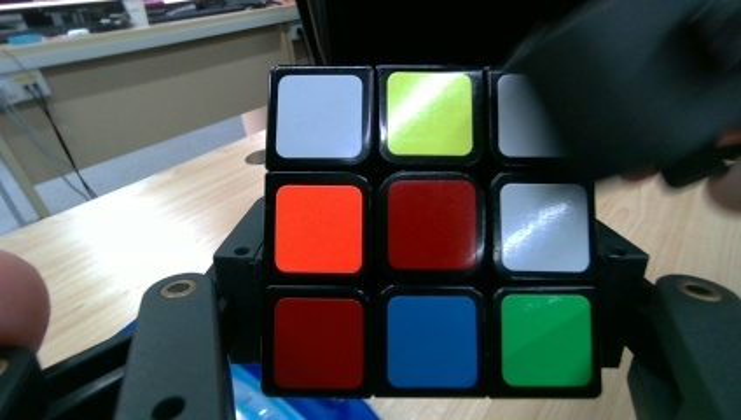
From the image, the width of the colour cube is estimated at 61 millimeters.
